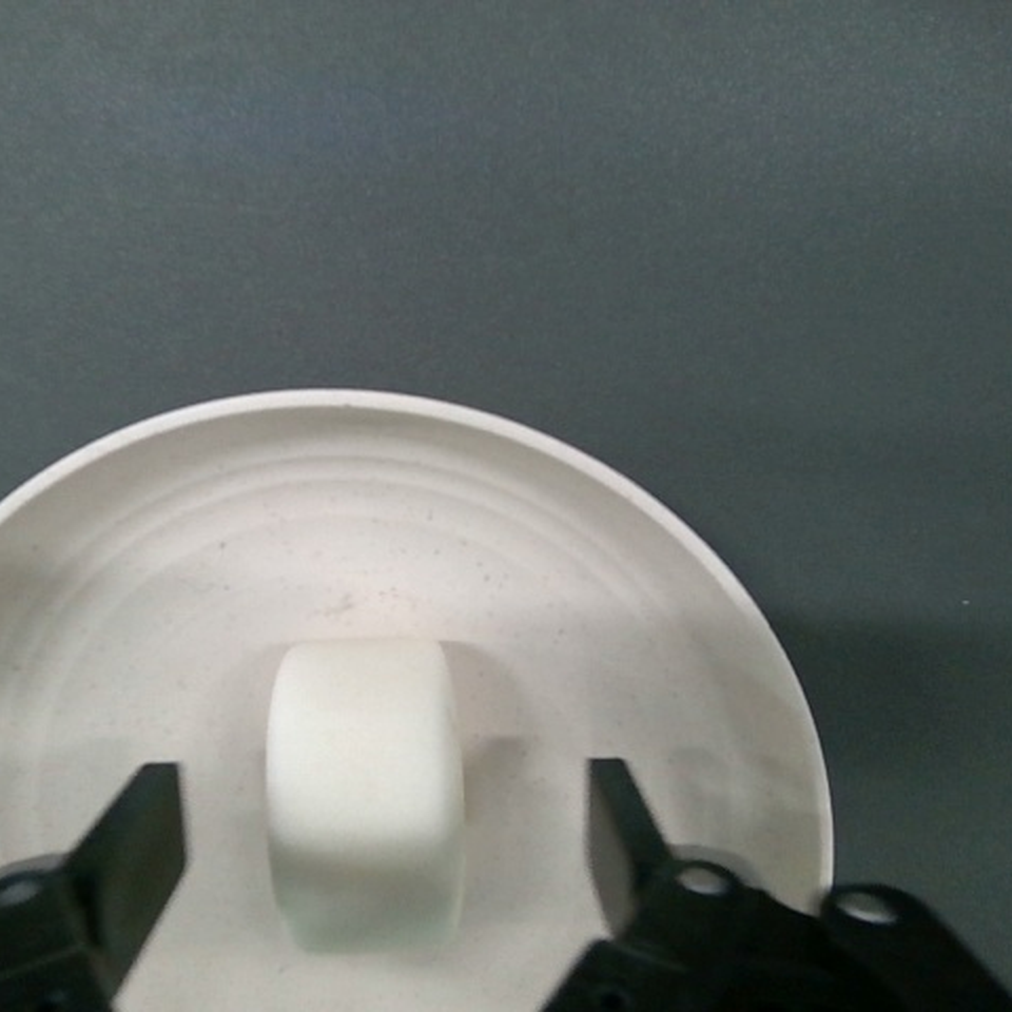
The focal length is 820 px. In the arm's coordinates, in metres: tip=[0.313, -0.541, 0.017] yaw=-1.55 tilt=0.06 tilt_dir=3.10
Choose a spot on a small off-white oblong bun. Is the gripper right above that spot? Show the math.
Small off-white oblong bun: pixel (365, 791)
Spot straight below the gripper: (387, 823)
Error right in the image ≈ -0.002 m
Error up in the image ≈ 0.015 m
Image right, in the arm's axes = (cos(yaw), sin(yaw)) = (cos(-1.55), sin(-1.55)) = (0.021, -1.000)
Image up, in the arm's axes = (-sin(yaw), cos(yaw)) = (1.000, 0.021)
Move = error right * image right + error up * image up = -0.002 * (0.021, -1.000) + 0.015 * (1.000, 0.021) = (0.015, 0.002) m
Target = tip + move = (0.313, -0.541) + (0.015, 0.002) = (0.328, -0.539) m
Distance to move = sqrt(0.015^2 + 0.002^2) = 0.015 m
Lined up (within 0.02 m)? 0.015 < 0.02, so yes
